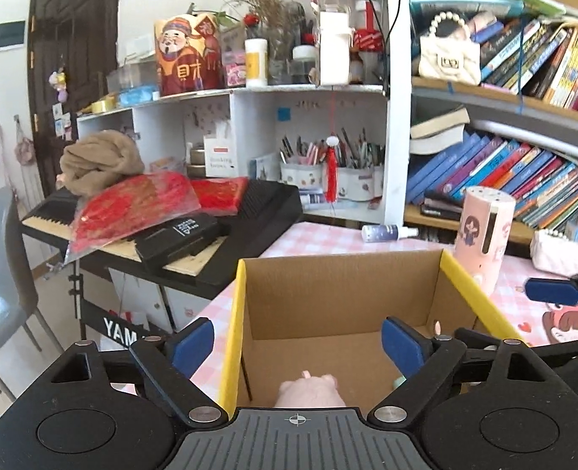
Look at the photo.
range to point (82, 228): 65 cm
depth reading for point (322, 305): 36 cm
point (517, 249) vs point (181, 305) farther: Point (181, 305)
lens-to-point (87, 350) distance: 8 cm
